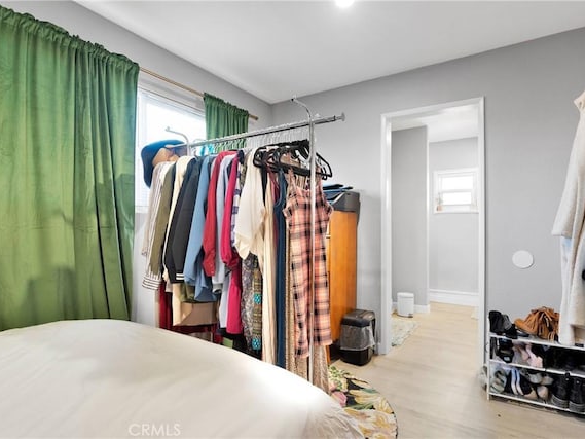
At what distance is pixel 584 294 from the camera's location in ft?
4.55

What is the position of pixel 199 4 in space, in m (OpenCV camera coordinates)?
(-0.58, -1.36, 2.02)

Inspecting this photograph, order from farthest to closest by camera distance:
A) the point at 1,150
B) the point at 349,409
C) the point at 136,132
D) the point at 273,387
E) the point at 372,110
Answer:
1. the point at 372,110
2. the point at 136,132
3. the point at 349,409
4. the point at 1,150
5. the point at 273,387

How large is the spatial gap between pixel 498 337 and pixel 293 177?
183cm

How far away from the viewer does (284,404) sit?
841mm

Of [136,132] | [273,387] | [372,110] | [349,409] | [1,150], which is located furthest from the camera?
[372,110]

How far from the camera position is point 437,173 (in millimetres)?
5210

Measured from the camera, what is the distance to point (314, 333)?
1659 millimetres

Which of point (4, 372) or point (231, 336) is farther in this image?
point (231, 336)

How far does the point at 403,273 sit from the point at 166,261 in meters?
3.79

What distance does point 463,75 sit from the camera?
2584 mm

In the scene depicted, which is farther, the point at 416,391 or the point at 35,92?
the point at 416,391

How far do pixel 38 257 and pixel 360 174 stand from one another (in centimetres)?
253

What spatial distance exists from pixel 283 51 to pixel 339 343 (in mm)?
2546

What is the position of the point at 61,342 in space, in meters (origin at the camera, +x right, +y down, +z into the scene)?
(-0.92, 0.49, 1.30)

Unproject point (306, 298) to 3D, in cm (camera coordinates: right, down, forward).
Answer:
(8, 41, 163)

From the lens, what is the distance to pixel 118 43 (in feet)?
7.42

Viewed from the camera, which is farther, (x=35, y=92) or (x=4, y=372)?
(x=35, y=92)

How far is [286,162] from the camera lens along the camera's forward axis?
1.75 metres

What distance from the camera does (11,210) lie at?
1709mm

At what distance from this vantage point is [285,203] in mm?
1632

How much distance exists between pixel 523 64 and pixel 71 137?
10.4 feet

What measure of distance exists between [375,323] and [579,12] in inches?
109
